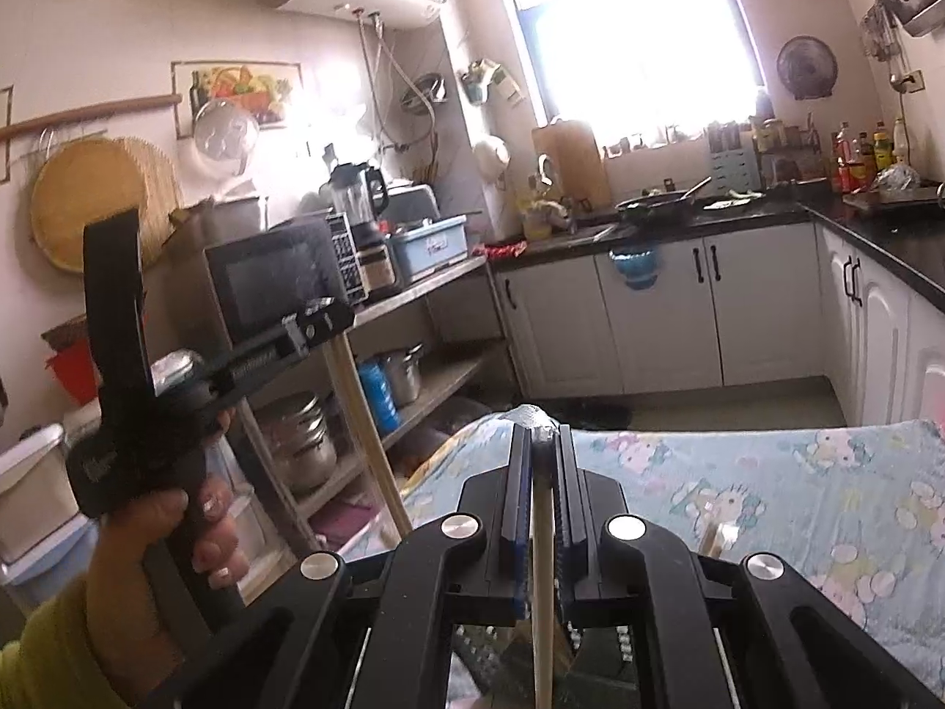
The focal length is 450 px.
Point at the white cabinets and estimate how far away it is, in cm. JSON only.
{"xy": [692, 315], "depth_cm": 158.8}
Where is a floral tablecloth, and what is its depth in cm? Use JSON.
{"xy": [839, 506], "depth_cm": 38.9}
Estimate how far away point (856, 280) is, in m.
0.945
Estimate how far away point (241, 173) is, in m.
1.130
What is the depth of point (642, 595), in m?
0.062
